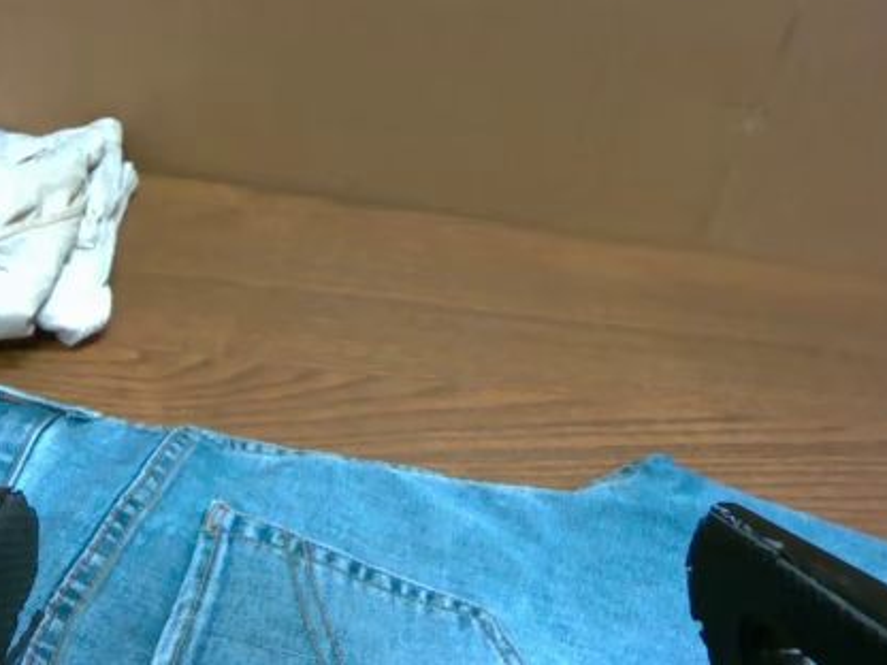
**Looking at the gripper, is the pocket at <284, 602> off to its left or its right? Reply in plain English.**
In this image, the pocket at <284, 602> sits on the gripper's left.

**Give me the side offset to the jeans at <242, 550>, measured from the fingertips. A rough figure will do. Reply in plain English.**
The lateral offset of the jeans at <242, 550> from the gripper fingertips is 2 inches to the left.

**Question for the scene: gripper goes 6 inches ahead in its facing direction — is the pocket at <284, 602> still beyond it? (Y/N)**
N

**How far must the jaws travel forward to reach the level of the jeans at <242, 550>? A rough figure will do. Reply in plain English.**
Looking down the gripper's axis, the fingertips are behind the jeans at <242, 550> by 5 inches.

